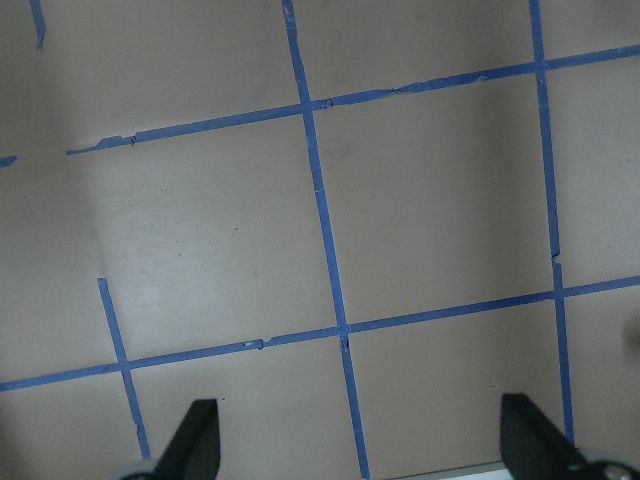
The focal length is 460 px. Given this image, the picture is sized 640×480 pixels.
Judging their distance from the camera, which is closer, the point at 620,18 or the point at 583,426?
the point at 620,18

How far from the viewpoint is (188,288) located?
499 millimetres

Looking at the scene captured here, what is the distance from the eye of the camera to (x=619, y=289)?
1.655 ft

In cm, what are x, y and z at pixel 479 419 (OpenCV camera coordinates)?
(17.6, 20.9, 53.0)

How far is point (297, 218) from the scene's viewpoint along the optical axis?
19.19 inches

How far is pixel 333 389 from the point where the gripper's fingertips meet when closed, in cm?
37.9

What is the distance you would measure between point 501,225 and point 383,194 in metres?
0.130

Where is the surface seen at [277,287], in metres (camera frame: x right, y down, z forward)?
(-0.052, 0.055, 0.500)

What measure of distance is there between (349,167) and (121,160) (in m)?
0.234

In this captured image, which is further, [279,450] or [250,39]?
[279,450]

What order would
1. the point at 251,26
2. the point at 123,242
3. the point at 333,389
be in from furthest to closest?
the point at 333,389 → the point at 123,242 → the point at 251,26

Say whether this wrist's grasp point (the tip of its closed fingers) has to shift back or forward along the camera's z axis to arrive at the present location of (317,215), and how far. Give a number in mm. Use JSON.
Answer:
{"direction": "forward", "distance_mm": 327}

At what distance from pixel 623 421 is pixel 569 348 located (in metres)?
0.116

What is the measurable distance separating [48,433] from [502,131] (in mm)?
603

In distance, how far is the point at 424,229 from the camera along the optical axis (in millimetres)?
491

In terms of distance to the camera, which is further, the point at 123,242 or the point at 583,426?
the point at 583,426

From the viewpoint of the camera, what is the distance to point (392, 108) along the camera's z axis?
469 mm

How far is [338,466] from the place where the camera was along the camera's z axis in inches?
21.20

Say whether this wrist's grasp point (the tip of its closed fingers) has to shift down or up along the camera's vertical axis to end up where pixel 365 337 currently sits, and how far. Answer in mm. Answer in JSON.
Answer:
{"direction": "down", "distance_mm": 51}

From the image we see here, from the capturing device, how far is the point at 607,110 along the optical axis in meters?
0.471

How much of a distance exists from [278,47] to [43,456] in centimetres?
52.9

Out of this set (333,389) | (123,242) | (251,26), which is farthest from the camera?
(333,389)

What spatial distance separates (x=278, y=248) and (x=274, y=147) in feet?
0.347

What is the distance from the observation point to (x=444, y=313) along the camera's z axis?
0.507 meters

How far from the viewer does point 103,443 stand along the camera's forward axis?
0.530 meters

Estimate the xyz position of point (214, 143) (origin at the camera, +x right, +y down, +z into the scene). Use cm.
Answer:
(-11.4, -9.6, 47.3)

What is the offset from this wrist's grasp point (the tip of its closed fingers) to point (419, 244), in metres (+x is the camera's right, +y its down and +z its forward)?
(0.089, -0.052, 0.334)
